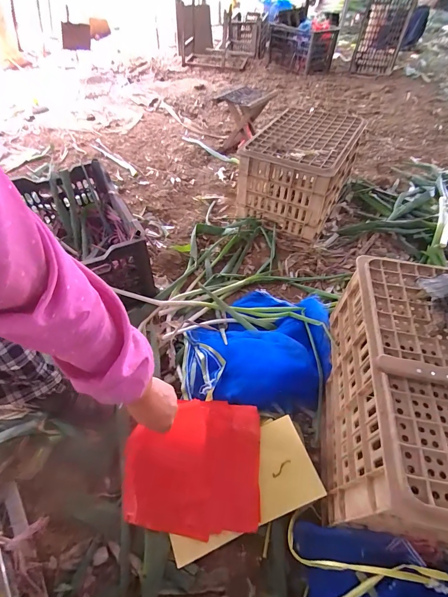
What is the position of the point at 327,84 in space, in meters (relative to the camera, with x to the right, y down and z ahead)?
(0.702, -1.458, 2.087)

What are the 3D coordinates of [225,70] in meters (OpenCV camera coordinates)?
(0.014, -1.690, 2.272)

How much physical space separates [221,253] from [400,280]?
617 millimetres

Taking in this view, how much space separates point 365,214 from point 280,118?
497 millimetres

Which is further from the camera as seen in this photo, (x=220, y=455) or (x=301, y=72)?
(x=301, y=72)

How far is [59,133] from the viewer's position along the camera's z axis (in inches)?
70.14

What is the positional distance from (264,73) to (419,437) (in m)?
2.53

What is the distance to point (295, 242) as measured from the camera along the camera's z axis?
1.15 meters

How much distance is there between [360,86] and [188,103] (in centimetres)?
117.4

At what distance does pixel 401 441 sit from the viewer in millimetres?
432

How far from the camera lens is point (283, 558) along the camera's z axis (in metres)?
0.57

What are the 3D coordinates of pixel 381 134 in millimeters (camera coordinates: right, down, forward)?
(895, -931, 1738)

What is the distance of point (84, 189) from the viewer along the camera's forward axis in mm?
1062

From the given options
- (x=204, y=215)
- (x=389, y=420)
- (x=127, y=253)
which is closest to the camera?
(x=389, y=420)

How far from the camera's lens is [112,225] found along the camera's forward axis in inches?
40.83

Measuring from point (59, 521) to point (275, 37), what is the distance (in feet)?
8.98

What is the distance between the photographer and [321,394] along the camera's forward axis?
75.7 centimetres

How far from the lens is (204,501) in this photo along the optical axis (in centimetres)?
61.2

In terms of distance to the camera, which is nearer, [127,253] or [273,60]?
[127,253]

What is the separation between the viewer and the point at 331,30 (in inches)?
81.00

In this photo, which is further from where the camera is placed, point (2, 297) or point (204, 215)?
point (204, 215)

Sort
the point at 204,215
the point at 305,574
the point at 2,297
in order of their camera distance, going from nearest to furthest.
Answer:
the point at 2,297
the point at 305,574
the point at 204,215

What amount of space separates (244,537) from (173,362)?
413 mm
